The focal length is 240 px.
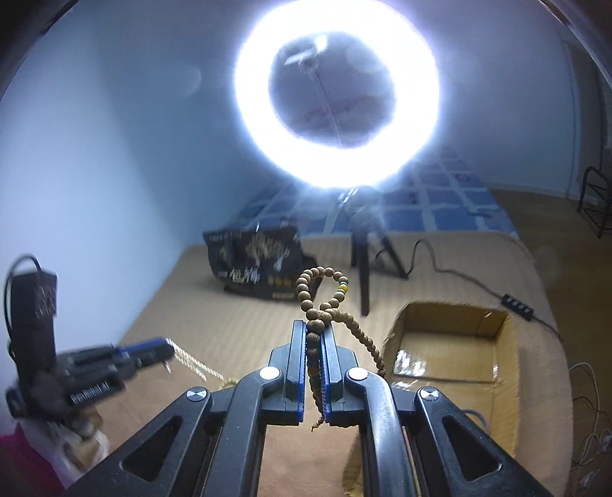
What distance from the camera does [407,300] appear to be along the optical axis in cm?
38.3

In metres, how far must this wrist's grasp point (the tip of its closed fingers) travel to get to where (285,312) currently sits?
0.32

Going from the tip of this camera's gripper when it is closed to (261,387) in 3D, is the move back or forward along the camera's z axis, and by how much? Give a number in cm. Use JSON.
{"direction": "back", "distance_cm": 6.0}

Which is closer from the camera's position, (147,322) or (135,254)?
(147,322)

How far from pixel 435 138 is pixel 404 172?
2.190ft

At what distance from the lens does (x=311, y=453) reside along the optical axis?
0.23 m

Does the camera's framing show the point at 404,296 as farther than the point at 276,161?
Yes

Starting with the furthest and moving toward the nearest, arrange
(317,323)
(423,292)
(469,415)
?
(423,292), (469,415), (317,323)

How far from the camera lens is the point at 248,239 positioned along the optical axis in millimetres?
426

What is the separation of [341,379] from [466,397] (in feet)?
0.89

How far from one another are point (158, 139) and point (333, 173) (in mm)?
650

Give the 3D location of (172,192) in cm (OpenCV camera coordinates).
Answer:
(-44.9, -24.5, 66.2)

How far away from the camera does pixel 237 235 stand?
0.43m

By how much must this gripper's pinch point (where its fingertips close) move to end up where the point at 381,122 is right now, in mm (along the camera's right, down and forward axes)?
(84, -202, 96)

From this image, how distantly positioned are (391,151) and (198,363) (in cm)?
46.2

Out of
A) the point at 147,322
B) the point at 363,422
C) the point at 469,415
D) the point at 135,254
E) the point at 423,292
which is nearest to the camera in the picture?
the point at 363,422

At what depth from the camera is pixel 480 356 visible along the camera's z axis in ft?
0.82

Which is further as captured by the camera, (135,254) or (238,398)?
(135,254)

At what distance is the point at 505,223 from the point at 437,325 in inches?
17.09

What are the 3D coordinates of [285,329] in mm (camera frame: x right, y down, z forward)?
(-38, 112, 405)

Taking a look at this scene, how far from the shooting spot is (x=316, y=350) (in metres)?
0.11

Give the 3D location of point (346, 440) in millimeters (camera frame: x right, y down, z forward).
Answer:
(49, 217, 231)

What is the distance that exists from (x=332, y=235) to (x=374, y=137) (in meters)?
0.37

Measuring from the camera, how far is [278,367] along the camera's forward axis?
0.08 metres

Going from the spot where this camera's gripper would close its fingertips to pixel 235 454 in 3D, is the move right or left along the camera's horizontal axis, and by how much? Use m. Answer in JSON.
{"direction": "left", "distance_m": 0.019}

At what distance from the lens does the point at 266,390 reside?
0.07 meters

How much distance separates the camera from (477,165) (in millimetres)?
1170
